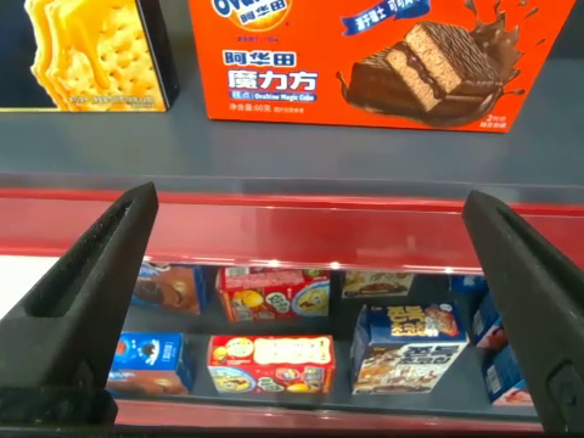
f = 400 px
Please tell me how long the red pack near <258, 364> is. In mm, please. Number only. 147
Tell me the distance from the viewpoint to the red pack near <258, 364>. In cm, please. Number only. 46.8
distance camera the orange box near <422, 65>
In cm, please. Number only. 21.6
